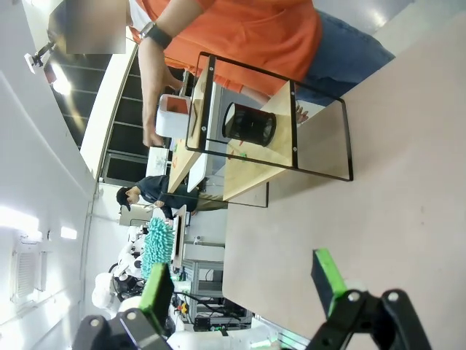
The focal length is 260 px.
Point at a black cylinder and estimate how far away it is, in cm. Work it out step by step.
Position in the image: (249, 123)
Edge pixels: (245, 141), (253, 109)
Span in the image = √((253 - 245)² + (141 - 109)²) = 33 px
Physical span ≈ 7.4 cm
Distance = focal length · physical span / span in the image = 260 · 7.4 / 33 = 58.3 cm
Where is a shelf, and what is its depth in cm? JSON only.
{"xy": [246, 173], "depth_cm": 68.4}
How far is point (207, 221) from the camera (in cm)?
353.1
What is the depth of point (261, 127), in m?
0.57
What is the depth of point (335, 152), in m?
0.60
